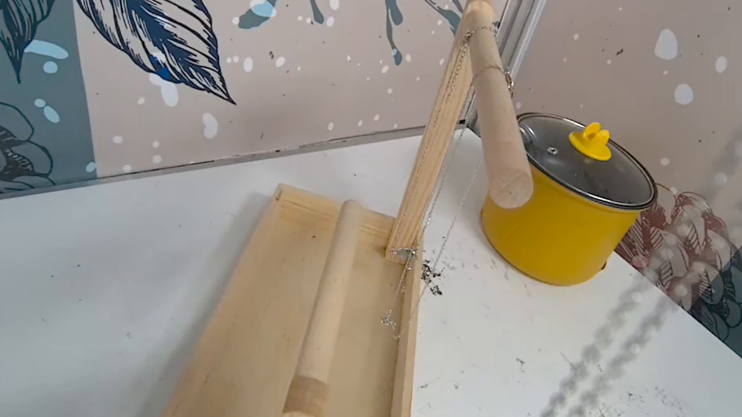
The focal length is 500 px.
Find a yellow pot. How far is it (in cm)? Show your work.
Position in the image: (558, 236)
Edge pixels: (508, 262), (606, 132)
Size in the image = √((606 − 508)² + (262 − 132)²) = 163 px
Actual size ≈ 16.8 cm
Depth = focal length × actual size ÷ size in the image = 500 × 16.8 ÷ 163 = 51.5 cm
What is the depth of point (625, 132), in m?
0.686
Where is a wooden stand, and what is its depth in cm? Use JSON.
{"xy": [308, 405], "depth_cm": 19.8}
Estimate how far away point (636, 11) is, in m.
0.643
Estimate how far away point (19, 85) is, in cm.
41.7
